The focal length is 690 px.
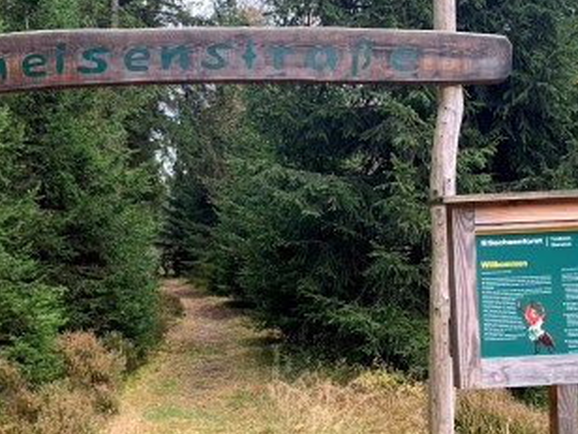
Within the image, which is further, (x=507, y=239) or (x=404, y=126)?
(x=404, y=126)

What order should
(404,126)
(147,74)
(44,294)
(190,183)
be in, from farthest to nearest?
(190,183), (404,126), (44,294), (147,74)

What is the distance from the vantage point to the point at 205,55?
201 inches

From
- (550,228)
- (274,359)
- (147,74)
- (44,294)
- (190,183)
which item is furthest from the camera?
(190,183)

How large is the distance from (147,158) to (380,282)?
36.5ft

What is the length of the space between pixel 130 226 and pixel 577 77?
729 centimetres

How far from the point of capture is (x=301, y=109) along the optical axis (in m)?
10.6

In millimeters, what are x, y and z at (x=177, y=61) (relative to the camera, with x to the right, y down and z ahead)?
(-824, -1132, 5101)

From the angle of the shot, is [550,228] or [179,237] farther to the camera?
[179,237]

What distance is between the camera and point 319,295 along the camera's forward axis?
10255 millimetres

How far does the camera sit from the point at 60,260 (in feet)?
38.0

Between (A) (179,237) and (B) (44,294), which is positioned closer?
(B) (44,294)

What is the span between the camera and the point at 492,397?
811 cm

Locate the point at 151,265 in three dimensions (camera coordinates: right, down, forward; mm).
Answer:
(-2715, 961, 13365)

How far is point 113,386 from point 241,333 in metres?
6.91

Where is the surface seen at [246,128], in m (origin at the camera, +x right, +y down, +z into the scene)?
(-0.84, -1.69, 13.57)

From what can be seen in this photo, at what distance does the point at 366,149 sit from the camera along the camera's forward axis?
35.1 feet

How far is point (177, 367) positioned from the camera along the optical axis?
12488mm

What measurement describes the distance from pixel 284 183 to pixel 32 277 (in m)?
4.06

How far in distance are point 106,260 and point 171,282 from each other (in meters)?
17.1

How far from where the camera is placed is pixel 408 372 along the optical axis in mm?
9831

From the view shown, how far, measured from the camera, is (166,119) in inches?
763

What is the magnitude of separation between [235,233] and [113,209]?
5.99 metres
